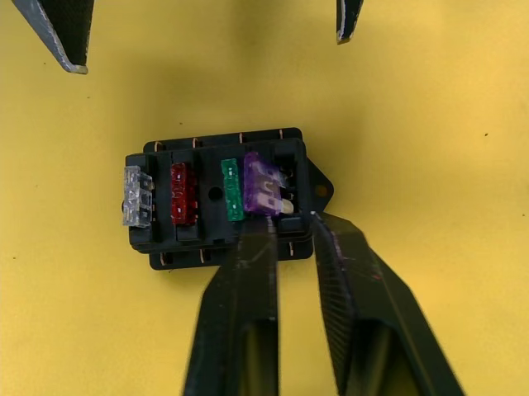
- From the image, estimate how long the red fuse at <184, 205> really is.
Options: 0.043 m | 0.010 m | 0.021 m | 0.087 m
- 0.021 m
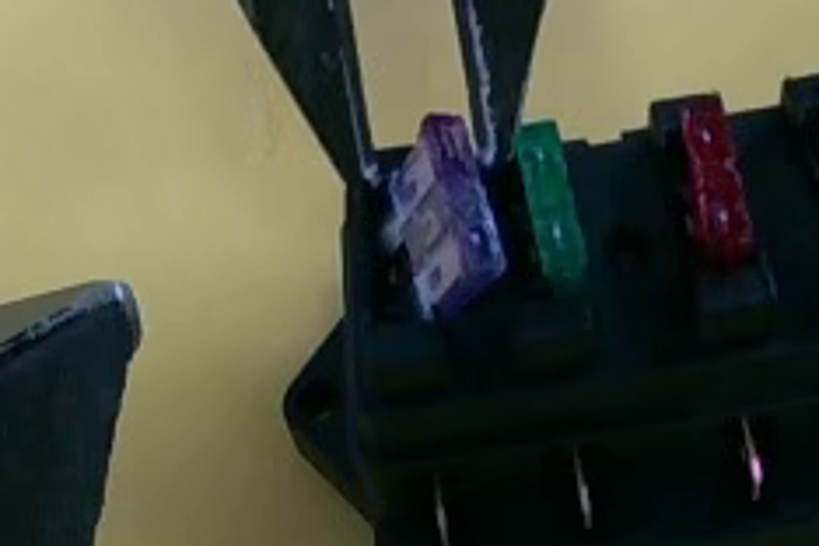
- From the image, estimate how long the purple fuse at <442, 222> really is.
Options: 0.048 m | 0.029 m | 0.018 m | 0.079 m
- 0.018 m
